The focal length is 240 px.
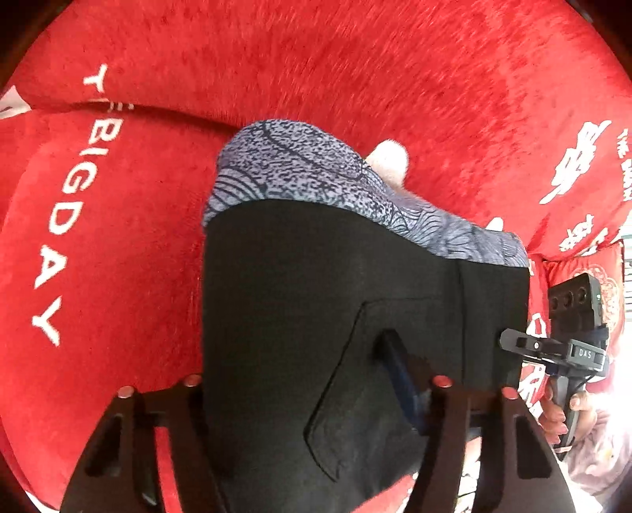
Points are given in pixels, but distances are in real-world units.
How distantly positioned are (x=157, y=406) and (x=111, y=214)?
14.3 centimetres

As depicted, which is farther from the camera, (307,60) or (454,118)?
(454,118)

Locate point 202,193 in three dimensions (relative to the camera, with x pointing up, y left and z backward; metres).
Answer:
(0.057, 0.086, -0.164)

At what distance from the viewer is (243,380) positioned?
0.245ft

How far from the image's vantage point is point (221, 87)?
0.126m

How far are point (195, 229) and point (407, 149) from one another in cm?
18.1

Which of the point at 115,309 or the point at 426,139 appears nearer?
the point at 115,309

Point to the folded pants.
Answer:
(316, 300)

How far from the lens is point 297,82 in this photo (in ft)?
0.426

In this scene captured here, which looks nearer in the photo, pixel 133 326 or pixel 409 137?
pixel 133 326

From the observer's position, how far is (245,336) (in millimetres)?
80

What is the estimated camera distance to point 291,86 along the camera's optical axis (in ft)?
0.434

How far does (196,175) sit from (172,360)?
138 millimetres

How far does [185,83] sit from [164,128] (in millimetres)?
56

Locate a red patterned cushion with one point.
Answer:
[608, 284]

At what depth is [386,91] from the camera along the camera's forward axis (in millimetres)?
137

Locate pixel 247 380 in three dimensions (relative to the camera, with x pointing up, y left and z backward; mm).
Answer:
(-38, 23, -75)

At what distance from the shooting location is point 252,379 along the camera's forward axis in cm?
7.5

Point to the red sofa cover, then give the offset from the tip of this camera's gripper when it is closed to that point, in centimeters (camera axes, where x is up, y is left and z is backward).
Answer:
(119, 256), offset (4.3, 13.6, 0.3)

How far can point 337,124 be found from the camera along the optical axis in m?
0.161
